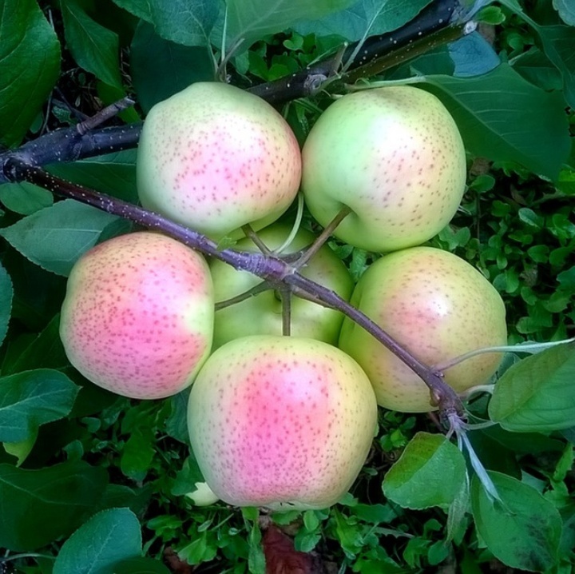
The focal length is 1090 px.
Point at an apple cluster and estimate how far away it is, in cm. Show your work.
Position in the image: (242, 344)
Opposite edges: (191, 444), (427, 92)
Apparent size = √((427 − 191)² + (444 − 92)²) = 424 px
Physical size ≈ 17.3 cm
Distance = focal length × physical size / apparent size = 1090 × 17.3 / 424 = 44.5 cm
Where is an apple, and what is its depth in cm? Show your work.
Position in the image: (280, 421)
Opposite edges: (188, 418), (374, 426)
Apparent size = √((374 − 188)² + (426 − 418)²) = 186 px
Physical size ≈ 7.5 cm
Distance = focal length × physical size / apparent size = 1090 × 7.5 / 186 = 44.0 cm
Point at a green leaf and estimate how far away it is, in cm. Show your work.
Position in the image: (507, 118)
Opposite edges: (427, 77), (568, 152)
Apparent size = √((568 − 427)² + (152 − 77)²) = 160 px
Physical size ≈ 7.0 cm
Distance = focal length × physical size / apparent size = 1090 × 7.0 / 160 = 47.7 cm
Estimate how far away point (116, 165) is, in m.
0.512
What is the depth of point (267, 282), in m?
0.450
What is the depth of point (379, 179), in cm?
44.5
